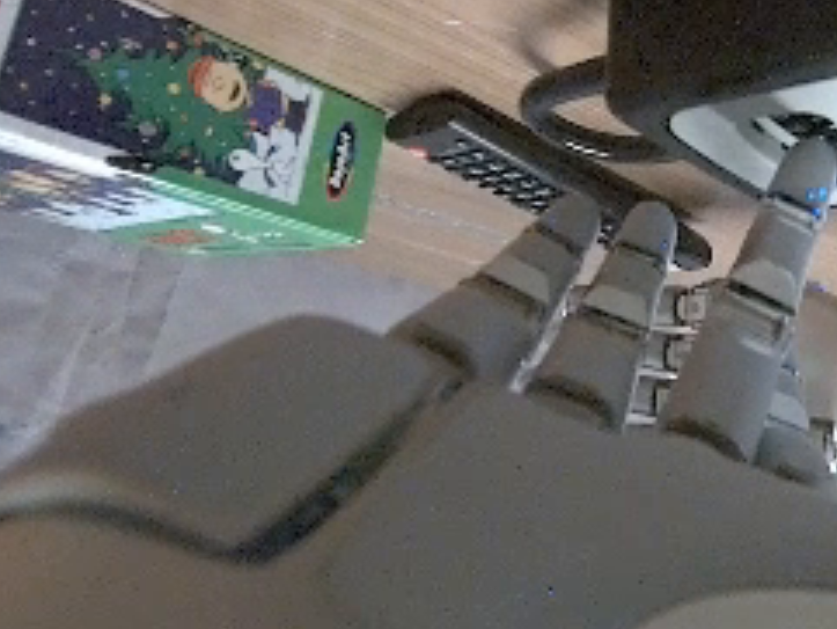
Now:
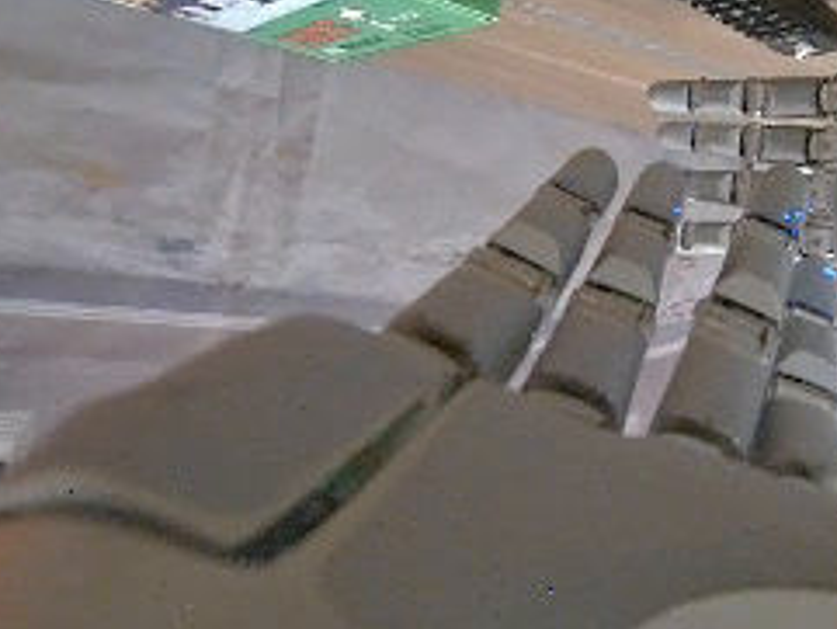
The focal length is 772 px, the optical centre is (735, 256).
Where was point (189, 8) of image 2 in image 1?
[38, 210]
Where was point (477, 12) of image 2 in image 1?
[341, 235]
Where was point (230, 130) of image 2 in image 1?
[72, 304]
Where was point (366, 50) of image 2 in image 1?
[228, 253]
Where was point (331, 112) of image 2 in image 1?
[190, 289]
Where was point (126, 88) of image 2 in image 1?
out of view
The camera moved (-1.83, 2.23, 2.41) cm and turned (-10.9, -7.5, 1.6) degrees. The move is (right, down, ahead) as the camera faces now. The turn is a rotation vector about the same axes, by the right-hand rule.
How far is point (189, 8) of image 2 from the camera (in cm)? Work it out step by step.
Same point in image 1: (38, 210)
Lens distortion: small, but non-square pixels can throw off triangulation
Depth: about 33.4 cm
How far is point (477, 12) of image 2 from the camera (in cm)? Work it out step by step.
Same point in image 1: (341, 235)
Lens distortion: small, but non-square pixels can throw off triangulation
Depth: about 29.8 cm
